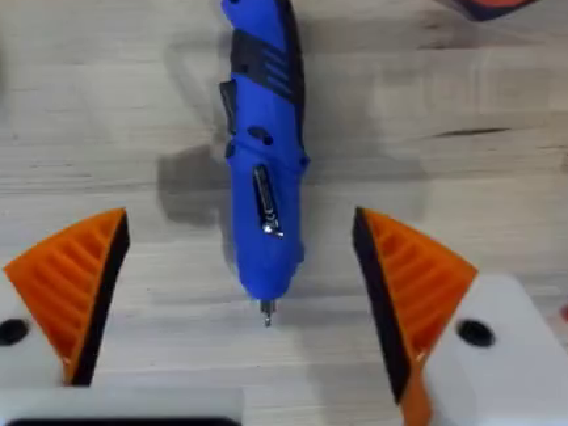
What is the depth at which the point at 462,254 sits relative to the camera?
380mm

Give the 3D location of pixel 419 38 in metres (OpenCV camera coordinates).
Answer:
(0.092, -0.120, 0.338)

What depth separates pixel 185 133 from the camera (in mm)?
334

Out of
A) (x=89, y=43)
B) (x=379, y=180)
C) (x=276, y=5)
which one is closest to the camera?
(x=276, y=5)

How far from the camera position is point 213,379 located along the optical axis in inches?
15.01

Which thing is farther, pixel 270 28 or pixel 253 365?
pixel 253 365

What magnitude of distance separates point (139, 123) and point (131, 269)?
0.358 feet

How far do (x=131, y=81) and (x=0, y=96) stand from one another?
0.302 feet

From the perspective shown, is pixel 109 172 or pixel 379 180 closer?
pixel 109 172

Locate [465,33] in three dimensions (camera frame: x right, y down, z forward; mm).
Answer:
(123, -123, 340)

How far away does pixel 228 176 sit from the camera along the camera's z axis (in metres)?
0.345

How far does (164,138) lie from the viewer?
33.4cm

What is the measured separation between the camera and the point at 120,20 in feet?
1.025

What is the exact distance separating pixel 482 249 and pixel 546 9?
17.3 cm

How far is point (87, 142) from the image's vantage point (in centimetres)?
32.8

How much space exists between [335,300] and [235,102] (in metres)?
0.171

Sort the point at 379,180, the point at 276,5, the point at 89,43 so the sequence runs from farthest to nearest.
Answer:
the point at 379,180 → the point at 89,43 → the point at 276,5

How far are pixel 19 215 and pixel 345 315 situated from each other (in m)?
0.257

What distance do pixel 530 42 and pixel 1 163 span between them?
380mm

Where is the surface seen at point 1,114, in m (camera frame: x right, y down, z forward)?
(-0.197, -0.069, 0.317)

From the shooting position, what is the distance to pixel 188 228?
35.1cm

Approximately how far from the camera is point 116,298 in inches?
14.05

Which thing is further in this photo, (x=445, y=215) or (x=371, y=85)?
(x=445, y=215)
